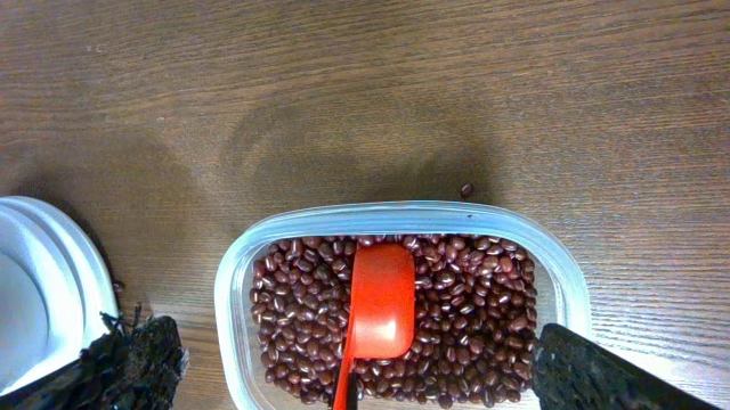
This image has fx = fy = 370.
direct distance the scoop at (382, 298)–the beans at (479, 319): 6 centimetres
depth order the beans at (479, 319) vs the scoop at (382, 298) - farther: the beans
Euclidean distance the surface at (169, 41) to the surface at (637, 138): 29 centimetres
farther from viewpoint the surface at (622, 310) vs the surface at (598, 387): the surface at (622, 310)
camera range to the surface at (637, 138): 19 centimetres
